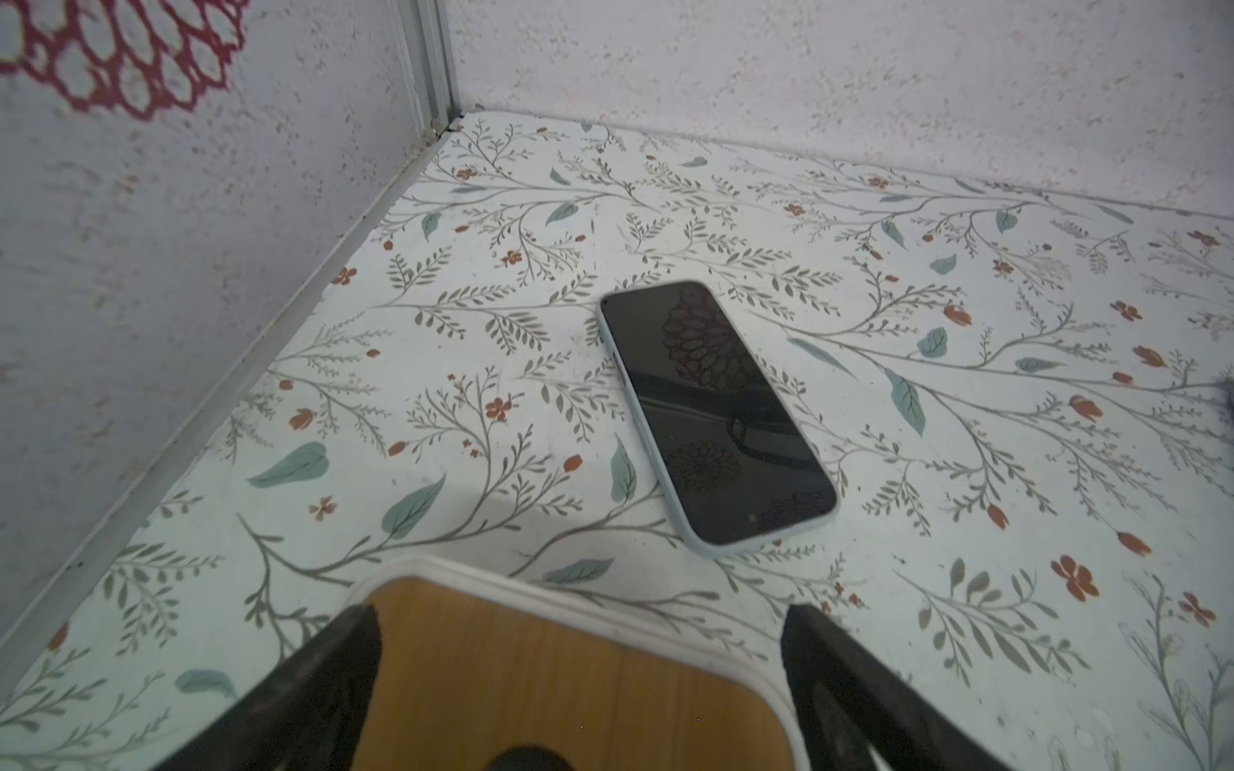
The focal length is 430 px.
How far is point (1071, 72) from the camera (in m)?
0.341
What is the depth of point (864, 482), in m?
0.199
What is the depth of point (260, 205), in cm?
30.1
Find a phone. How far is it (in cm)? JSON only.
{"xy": [743, 477], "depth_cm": 18.7}
